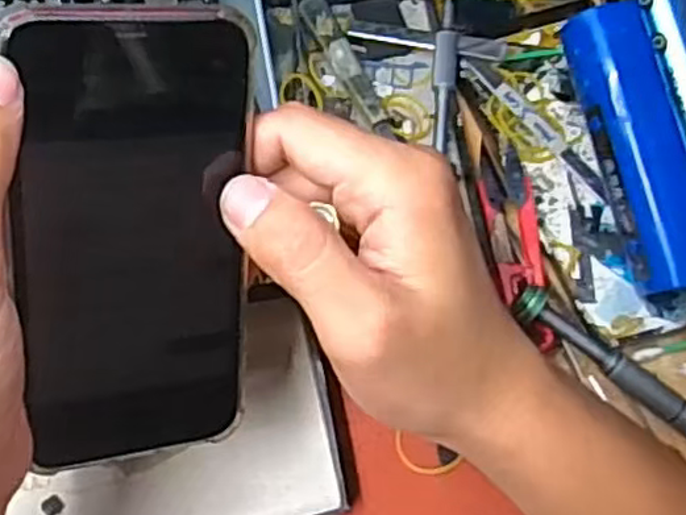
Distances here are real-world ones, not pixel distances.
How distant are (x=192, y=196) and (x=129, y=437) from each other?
88mm

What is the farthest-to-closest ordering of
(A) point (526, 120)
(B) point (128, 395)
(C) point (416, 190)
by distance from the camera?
(A) point (526, 120), (B) point (128, 395), (C) point (416, 190)

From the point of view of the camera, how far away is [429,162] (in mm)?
254

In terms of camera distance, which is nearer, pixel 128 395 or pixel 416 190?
pixel 416 190

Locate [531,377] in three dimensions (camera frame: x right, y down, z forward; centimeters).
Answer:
(5.9, 3.7, 27.3)

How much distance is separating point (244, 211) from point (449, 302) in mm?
67

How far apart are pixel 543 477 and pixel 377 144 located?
11.7 cm

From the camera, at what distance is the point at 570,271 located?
397 mm

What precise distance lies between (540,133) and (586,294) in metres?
0.085

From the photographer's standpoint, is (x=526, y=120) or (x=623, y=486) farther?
(x=526, y=120)

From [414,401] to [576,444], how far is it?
58mm

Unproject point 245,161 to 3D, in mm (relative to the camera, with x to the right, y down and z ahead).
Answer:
(-32, -32, 263)

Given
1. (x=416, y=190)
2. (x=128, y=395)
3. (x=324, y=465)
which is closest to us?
(x=416, y=190)

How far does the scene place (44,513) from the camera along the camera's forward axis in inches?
13.41

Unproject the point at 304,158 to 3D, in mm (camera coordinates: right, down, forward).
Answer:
(-12, -32, 259)

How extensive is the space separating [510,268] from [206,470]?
0.159 metres

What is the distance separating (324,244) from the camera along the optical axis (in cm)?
23.9

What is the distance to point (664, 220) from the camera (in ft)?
1.209

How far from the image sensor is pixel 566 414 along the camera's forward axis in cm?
27.6

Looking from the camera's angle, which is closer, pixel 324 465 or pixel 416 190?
pixel 416 190

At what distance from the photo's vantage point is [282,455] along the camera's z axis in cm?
35.4

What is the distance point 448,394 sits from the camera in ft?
0.855

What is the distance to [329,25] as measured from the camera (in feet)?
1.403
